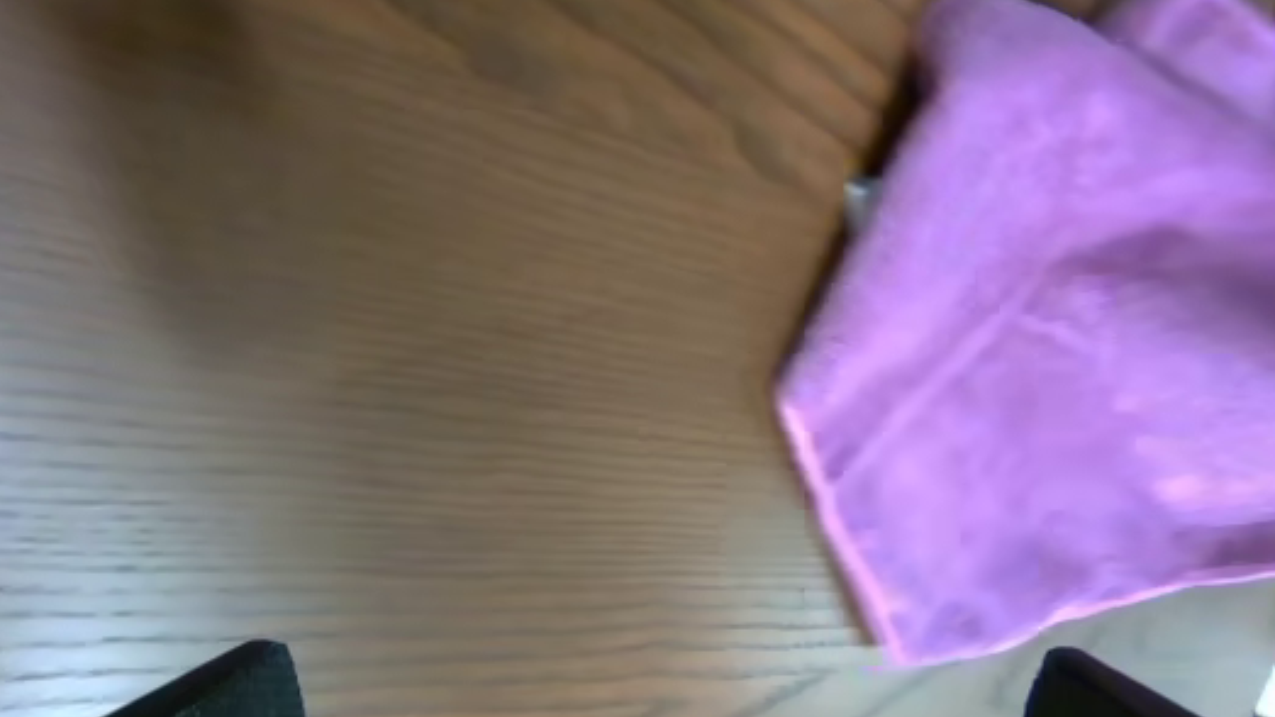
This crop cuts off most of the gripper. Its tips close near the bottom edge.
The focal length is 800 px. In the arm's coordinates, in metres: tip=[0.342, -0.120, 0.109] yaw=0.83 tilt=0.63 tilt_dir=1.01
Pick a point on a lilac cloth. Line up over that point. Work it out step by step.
Lilac cloth: pixel (1105, 379)
Spot straight below the gripper: (354, 402)
Gap right in the image ≈ 0.273 m
Gap up in the image ≈ -0.032 m, after correcting for the viewing angle (in raw pixels, the point is above the landing spot)
Image right, in the arm's axes = (cos(yaw), sin(yaw)) = (cos(0.83), sin(0.83)) = (0.675, 0.738)
Image up, in the arm's axes = (-sin(yaw), cos(yaw)) = (-0.738, 0.675)
Move = gap right × image right + gap up × image up = 0.273 × (0.675, 0.738) + (-0.032) × (-0.738, 0.675) = (0.208, 0.180) m
Goal = tip + move = (0.342, -0.120) + (0.208, 0.180) = (0.550, 0.060) m
Length of the move = √(0.208² + 0.180²) = 0.275 m
Lined up before the move (within 0.02 m)? 0.275 ≥ 0.02, so no
